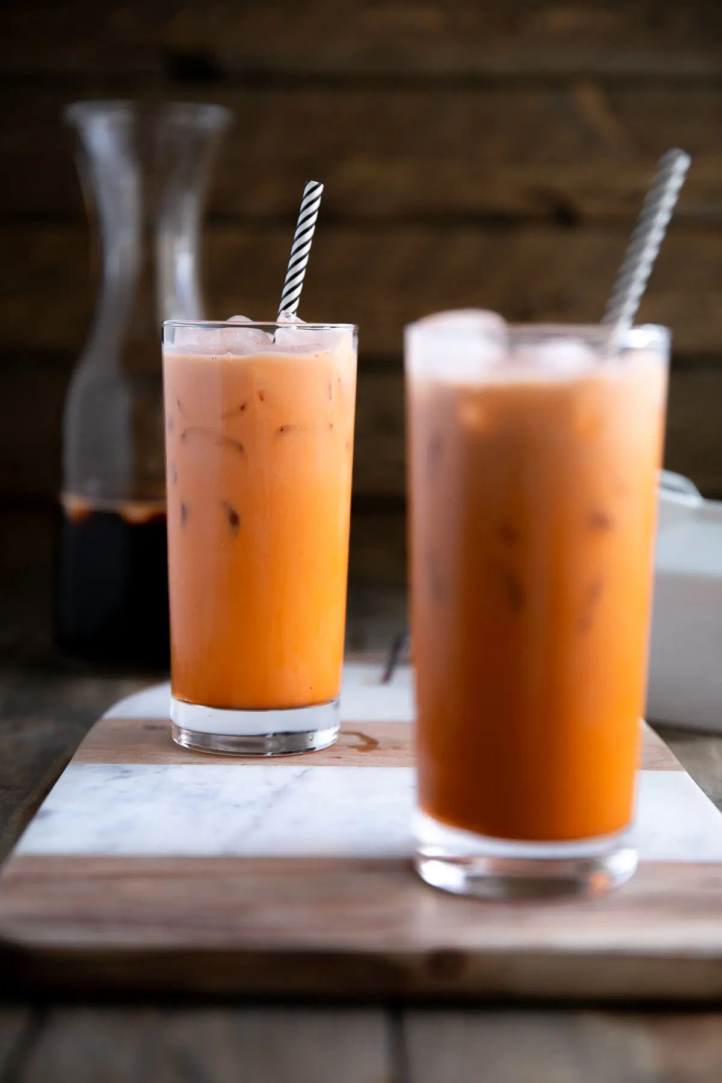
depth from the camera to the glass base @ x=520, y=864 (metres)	0.538
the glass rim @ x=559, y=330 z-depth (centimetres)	52.2
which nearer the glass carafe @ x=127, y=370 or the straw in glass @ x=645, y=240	straw in glass
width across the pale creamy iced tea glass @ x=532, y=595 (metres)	0.064
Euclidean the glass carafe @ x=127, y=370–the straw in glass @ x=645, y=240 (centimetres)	38.2
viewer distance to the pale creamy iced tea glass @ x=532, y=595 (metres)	0.531
